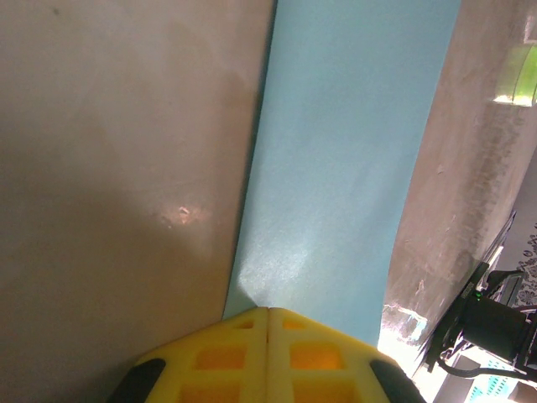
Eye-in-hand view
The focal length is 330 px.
Operator: How far left or right should I steer the arm to line up with the paper at (344, 168)?
Robot: About 0.9 inches to the right.
Operator: How far above or below the gripper's pointing line does the paper at (344, 168) sit in the in-hand camera?
Robot: Target offset 1.5 inches up.
Operator: What advance is still needed to bring the fingertips level with the paper at (344, 168)?
Robot: About 1.0 inches, forward only.
